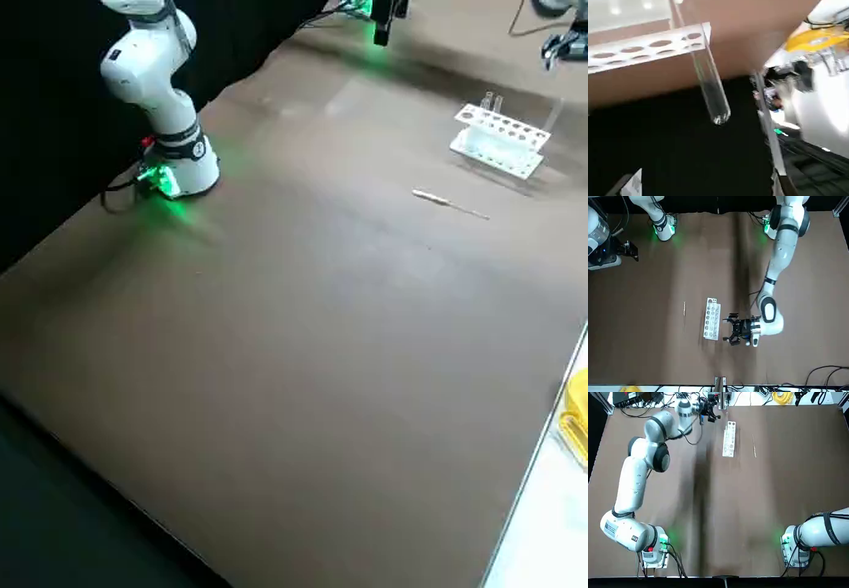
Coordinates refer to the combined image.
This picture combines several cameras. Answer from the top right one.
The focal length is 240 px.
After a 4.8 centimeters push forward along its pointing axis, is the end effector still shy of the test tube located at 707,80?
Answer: Yes
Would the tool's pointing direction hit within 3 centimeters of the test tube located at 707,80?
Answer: No
